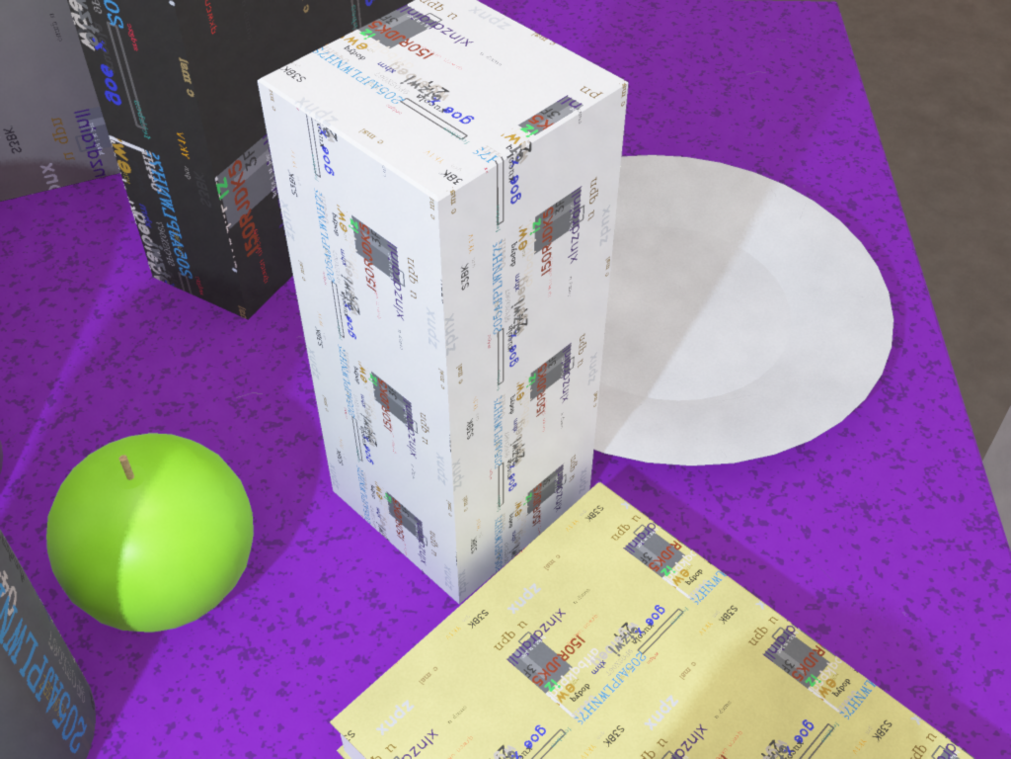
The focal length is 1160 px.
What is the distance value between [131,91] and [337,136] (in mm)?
185

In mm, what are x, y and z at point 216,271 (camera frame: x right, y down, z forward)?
(-125, -47, 502)

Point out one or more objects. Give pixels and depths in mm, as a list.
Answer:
- plate [732,316]: 513 mm

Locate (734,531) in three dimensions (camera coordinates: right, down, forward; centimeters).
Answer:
(8.7, 5.8, 44.3)

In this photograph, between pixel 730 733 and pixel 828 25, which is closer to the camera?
pixel 730 733

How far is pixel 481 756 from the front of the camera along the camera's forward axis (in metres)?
0.360

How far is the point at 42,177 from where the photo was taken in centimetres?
56.9

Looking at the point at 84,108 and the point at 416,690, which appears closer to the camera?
the point at 416,690

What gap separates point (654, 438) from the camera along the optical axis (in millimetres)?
457

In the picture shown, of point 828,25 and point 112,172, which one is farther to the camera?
point 828,25

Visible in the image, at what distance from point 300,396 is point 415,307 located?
18.1cm

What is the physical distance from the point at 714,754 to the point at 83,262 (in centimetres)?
36.2

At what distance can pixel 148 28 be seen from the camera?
1.364 ft

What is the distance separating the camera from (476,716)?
1.211ft

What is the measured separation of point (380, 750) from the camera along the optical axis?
1.186ft

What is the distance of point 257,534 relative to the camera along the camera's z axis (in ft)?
1.448

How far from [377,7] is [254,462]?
20.8 centimetres

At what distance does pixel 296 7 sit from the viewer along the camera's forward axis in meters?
0.461
